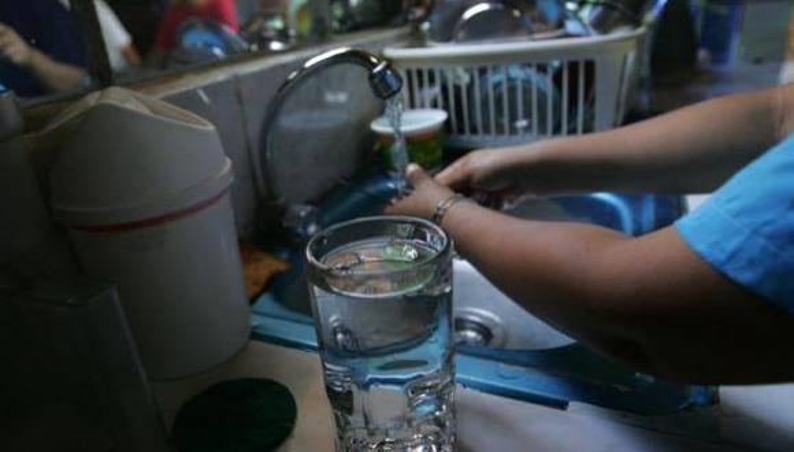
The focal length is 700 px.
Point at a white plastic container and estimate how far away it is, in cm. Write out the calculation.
Position in the image: (154, 225)
Endpoints: (104, 91), (211, 365)
Apparent size = sqrt((211 - 104)^2 + (365 - 91)^2) = 294 px
True size ≈ 26.0 cm
Depth = focal length * true size / apparent size = 700 * 26.0 / 294 = 61.9 cm
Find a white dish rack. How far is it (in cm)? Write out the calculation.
Position in the image: (523, 85)
Endpoints: (403, 91), (635, 80)
Apparent size = sqrt((635 - 403)^2 + (91 - 80)^2) = 232 px
True size ≈ 37.7 cm
Depth = focal length * true size / apparent size = 700 * 37.7 / 232 = 113.8 cm
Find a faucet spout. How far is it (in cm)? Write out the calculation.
Position in the image: (295, 80)
Endpoints: (252, 160), (371, 54)
Apparent size = sqrt((371 - 252)^2 + (160 - 54)^2) = 159 px
True size ≈ 18.7 cm
Depth = focal length * true size / apparent size = 700 * 18.7 / 159 = 82.3 cm
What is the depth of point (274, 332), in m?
0.741
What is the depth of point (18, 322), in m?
0.519
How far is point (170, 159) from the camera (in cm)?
60.4
